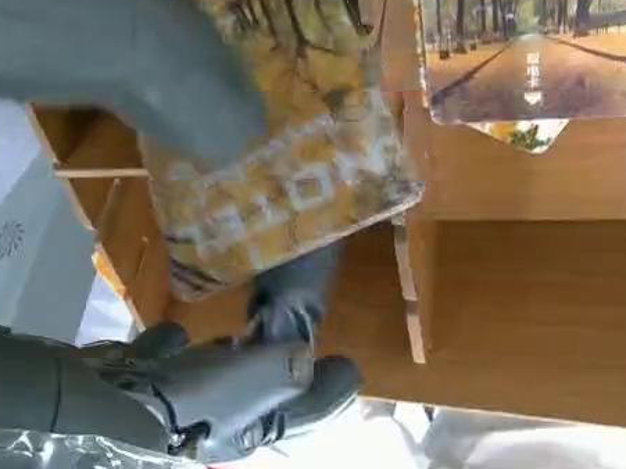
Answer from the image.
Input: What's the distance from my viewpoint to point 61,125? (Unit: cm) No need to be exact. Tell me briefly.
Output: Point 61,125 is at a depth of 15 centimeters.
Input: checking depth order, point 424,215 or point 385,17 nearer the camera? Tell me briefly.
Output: From the camera's viewpoint, the closer of point 424,215 and point 385,17 is point 385,17.
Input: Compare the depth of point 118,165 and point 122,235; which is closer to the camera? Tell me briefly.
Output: Of point 118,165 and point 122,235, the lower depth value goes to point 118,165.
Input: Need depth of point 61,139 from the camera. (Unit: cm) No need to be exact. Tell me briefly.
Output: From where the picture was taken, point 61,139 is about 15 centimeters away.
